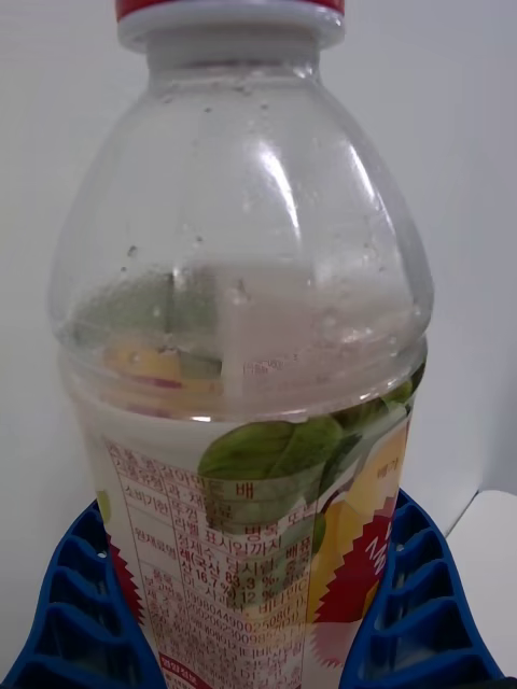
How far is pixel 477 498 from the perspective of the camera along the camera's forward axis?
0.645 m

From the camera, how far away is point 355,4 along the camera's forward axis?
234mm

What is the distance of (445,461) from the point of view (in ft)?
1.675

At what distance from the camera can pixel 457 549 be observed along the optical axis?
563 mm

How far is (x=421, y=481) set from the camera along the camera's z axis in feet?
1.589
